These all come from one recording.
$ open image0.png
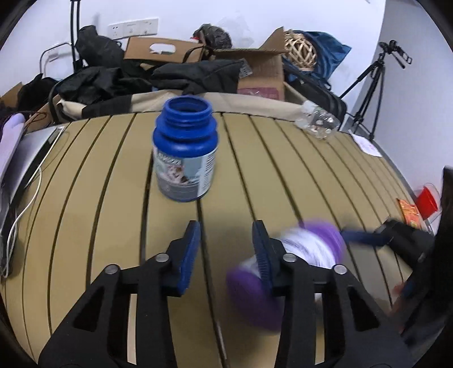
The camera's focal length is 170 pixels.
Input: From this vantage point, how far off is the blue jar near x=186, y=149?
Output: 135mm
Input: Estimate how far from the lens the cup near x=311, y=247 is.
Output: 103mm
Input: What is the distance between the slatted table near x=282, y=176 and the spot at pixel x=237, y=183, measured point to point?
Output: 72mm
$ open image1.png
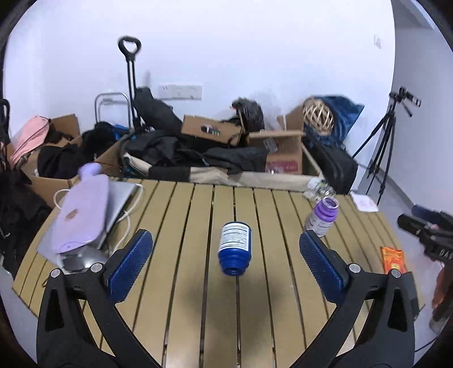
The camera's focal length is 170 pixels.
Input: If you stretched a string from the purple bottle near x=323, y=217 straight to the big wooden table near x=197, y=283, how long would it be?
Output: 299mm
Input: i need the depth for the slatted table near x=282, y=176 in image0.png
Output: 239mm
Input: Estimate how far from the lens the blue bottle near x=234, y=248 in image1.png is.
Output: 268mm
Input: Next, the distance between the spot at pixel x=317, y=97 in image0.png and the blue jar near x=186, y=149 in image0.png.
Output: 471mm
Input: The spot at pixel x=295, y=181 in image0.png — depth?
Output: 235mm
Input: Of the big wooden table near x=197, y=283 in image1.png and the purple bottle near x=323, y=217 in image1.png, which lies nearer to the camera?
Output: the big wooden table
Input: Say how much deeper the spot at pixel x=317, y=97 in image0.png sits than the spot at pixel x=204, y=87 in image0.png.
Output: 95mm
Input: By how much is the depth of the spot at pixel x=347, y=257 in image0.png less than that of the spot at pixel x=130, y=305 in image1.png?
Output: 53mm
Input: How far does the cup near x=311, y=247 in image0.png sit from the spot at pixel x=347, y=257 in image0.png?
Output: 120mm
